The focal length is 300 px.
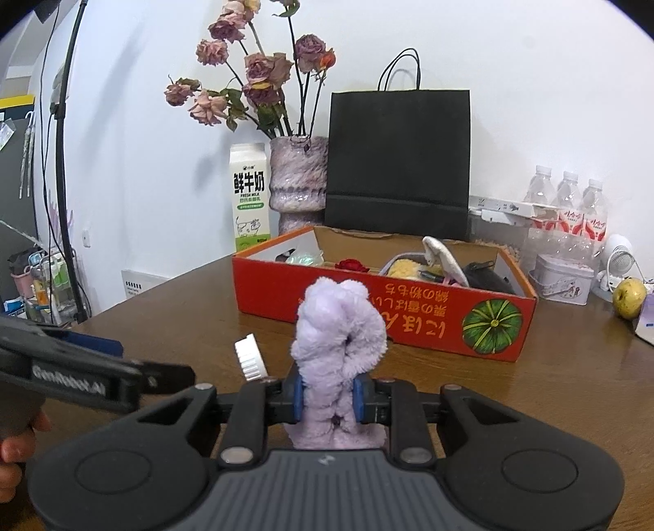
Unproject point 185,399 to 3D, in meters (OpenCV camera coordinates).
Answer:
(-0.042, 0.031, 0.080)

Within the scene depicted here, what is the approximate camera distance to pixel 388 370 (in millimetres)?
257

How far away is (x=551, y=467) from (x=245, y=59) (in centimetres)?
57.4

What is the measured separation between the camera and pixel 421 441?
0.201ft

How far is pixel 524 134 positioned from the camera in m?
0.434

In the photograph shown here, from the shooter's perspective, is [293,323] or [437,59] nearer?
[293,323]

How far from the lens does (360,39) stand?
0.478 meters

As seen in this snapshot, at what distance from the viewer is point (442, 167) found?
42.7cm

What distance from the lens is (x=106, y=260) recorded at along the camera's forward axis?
112.3cm

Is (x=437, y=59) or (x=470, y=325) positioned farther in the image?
(x=437, y=59)

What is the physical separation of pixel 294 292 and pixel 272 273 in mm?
32

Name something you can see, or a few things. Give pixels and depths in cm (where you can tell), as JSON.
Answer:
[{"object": "black paper bag", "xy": [398, 161], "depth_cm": 45.7}, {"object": "tin", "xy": [563, 278], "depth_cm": 38.1}, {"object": "red cardboard box", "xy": [408, 310], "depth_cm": 27.6}, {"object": "green apple", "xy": [630, 295]}, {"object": "milk carton", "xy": [250, 204], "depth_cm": 54.5}, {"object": "fluffy purple scrunchie", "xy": [341, 326], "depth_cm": 10.9}]

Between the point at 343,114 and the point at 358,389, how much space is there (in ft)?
1.658

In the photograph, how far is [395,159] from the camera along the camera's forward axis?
458mm

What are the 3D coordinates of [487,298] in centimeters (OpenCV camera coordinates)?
(14.0, 0.3, 24.2)

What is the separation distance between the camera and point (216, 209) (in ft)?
2.533

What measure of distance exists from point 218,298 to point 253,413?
13.94 inches

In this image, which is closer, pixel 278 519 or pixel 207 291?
pixel 278 519
